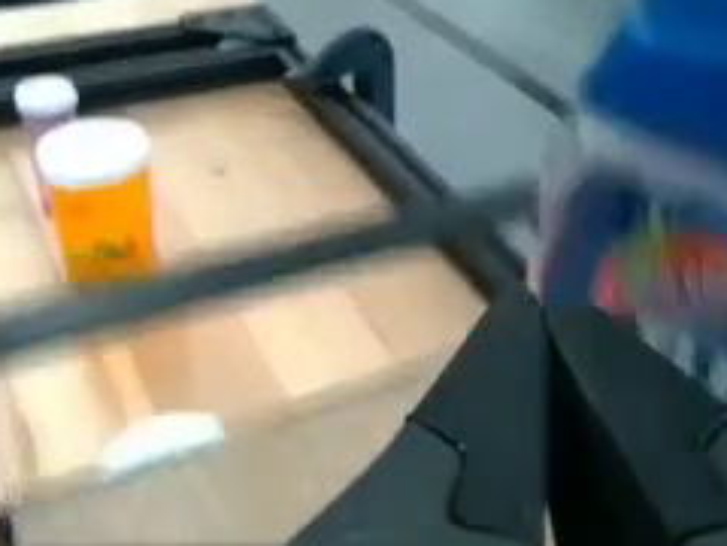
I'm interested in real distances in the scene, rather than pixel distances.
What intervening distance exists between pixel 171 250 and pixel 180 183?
0.062 m

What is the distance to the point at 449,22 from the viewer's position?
290.1 centimetres

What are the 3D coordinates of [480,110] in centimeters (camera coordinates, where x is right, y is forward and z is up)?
(29.7, 242.2, 40.9)

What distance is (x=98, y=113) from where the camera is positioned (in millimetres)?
587

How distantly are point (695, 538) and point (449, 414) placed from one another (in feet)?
0.066

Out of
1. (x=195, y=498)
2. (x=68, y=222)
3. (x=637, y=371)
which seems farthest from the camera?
(x=68, y=222)

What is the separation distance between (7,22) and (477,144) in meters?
1.661

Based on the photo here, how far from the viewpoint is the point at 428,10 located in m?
2.972

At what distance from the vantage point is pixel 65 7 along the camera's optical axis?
0.717 metres

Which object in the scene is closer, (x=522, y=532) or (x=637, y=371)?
(x=522, y=532)

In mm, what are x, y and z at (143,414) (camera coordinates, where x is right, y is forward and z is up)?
(-81, 384, -51)

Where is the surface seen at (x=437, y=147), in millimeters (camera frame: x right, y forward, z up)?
(176, 2252, 294)

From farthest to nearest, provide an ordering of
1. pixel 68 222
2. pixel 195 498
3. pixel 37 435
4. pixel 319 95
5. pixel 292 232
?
pixel 319 95, pixel 292 232, pixel 68 222, pixel 37 435, pixel 195 498

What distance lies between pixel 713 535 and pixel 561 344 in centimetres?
3.0

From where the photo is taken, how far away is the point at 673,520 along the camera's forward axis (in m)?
0.062

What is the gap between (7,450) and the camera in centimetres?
36.9

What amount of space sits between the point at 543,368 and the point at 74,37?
0.610m

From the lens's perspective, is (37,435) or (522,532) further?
(37,435)

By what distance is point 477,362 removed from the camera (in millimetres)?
84

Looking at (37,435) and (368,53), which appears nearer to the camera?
(37,435)

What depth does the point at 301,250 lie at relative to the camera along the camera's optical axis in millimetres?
152

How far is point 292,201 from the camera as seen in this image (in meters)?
0.508

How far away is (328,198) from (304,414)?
1.140 ft
